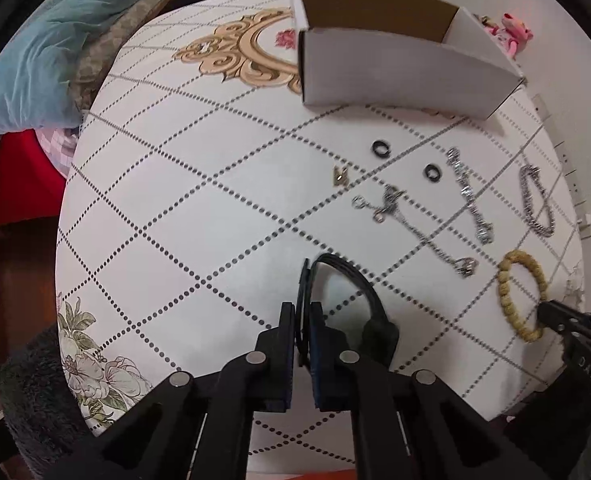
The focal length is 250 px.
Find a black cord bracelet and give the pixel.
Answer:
(353, 281)

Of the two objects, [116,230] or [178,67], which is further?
[178,67]

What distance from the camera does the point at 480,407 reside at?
0.117m

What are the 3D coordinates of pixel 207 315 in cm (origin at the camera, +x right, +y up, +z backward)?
(-5.4, -4.7, -14.1)

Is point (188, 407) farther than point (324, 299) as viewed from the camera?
No

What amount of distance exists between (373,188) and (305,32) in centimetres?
10.9

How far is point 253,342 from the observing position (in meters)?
0.137

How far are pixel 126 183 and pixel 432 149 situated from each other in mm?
244

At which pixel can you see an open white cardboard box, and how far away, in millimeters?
(397, 75), 134 millimeters

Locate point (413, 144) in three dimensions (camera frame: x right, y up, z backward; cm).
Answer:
(8.9, 7.3, -16.2)

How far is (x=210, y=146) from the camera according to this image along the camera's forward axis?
0.165 metres

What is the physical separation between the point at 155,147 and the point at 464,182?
247mm

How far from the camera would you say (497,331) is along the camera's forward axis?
130 millimetres

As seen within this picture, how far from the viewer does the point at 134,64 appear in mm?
200

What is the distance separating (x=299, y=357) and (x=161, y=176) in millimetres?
158

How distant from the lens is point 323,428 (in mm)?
122

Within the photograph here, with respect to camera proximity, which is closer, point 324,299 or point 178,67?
point 324,299

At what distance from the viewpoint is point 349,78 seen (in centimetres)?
14.1

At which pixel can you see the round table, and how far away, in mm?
(201, 197), 157 mm

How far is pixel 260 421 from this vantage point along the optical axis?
12.3 cm
